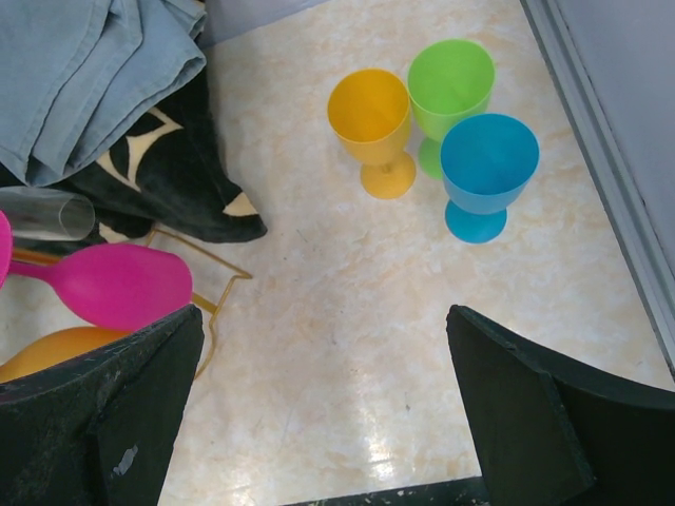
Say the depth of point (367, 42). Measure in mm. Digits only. 616
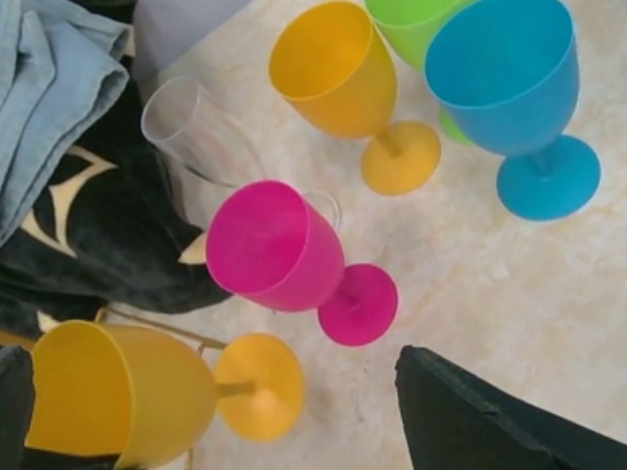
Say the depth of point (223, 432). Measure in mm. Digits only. 569
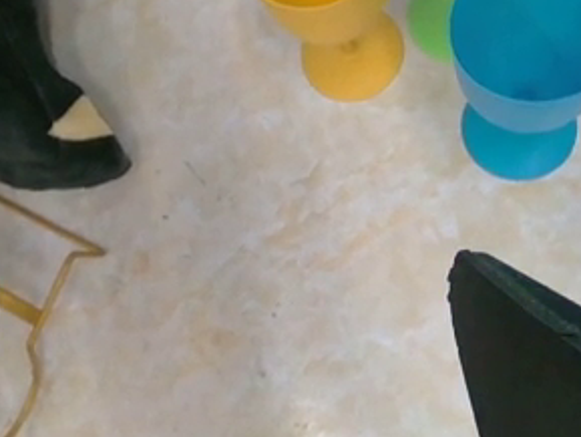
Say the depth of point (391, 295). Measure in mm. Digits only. 540
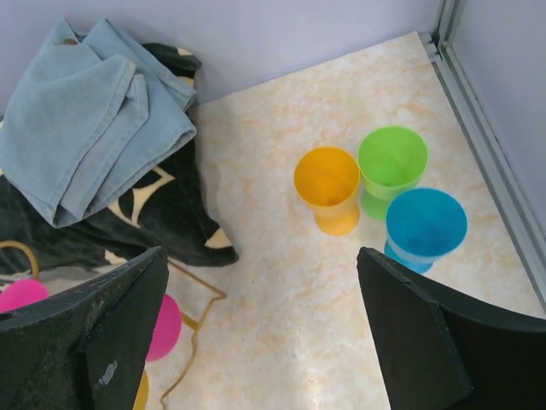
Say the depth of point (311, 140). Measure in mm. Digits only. 625
